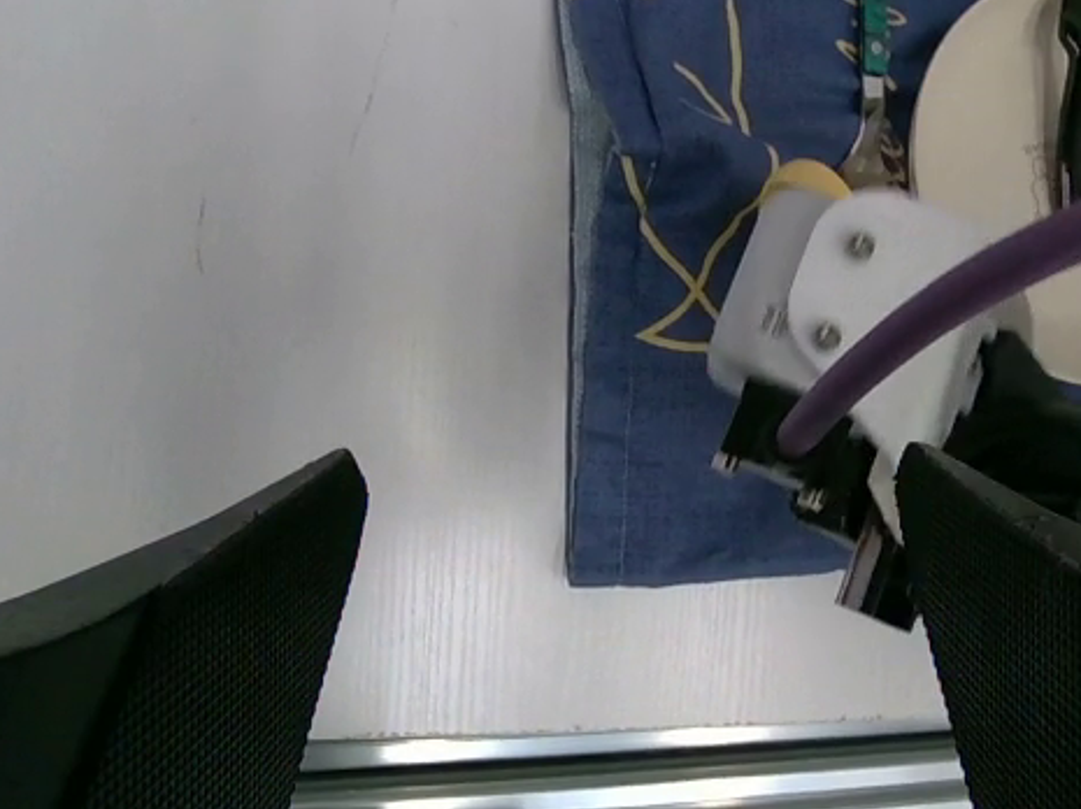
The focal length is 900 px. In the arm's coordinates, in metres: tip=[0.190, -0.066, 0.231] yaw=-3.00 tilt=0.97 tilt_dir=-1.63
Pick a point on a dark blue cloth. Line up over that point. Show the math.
Dark blue cloth: at (705, 33)
Spot straight below the gripper: (480, 431)
Offset right in the picture ≈ 0.095 m
Offset up in the picture ≈ 0.172 m
Picture right, in the arm's axes = (cos(yaw), sin(yaw)) = (cos(-3.00), sin(-3.00)) = (-0.990, -0.141)
Picture up, in the arm's axes = (-sin(yaw), cos(yaw)) = (0.141, -0.990)
Move = offset right · picture right + offset up · picture up = 0.095 · (-0.990, -0.141) + 0.172 · (0.141, -0.990) = (-0.070, -0.184) m
New position = tip + move = (0.190, -0.066) + (-0.070, -0.184) = (0.120, -0.250) m
Distance to move = √((-0.070)² + (-0.184)²) = 0.197 m
Lined up before moving (within 0.02 m)? 0.197 ≥ 0.02, so no
